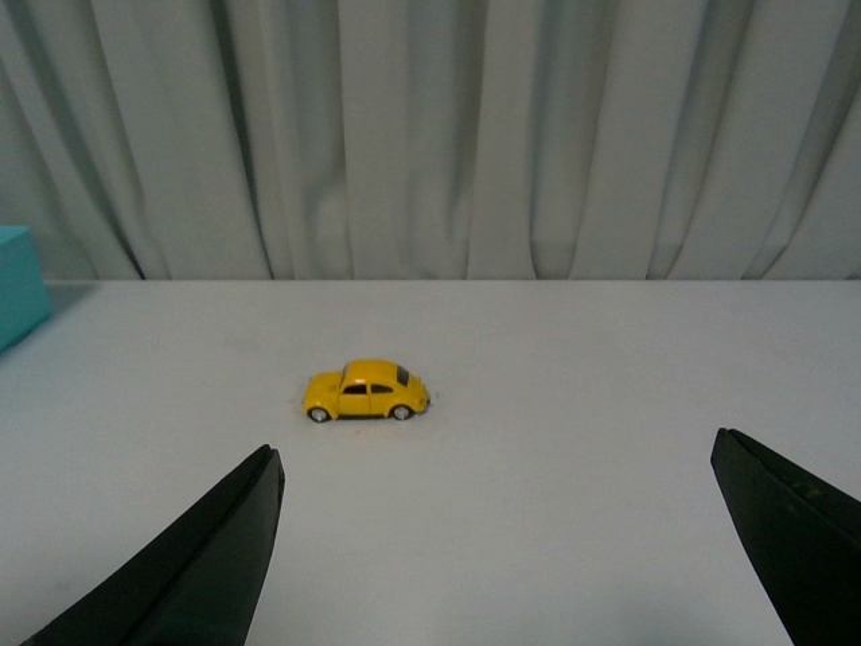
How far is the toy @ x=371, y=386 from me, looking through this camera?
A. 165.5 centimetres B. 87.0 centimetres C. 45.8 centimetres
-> C
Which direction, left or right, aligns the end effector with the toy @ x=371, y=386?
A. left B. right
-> A
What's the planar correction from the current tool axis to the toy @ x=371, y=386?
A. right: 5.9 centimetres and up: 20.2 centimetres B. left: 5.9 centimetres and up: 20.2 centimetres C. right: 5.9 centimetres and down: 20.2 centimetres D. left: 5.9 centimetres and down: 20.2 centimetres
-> D
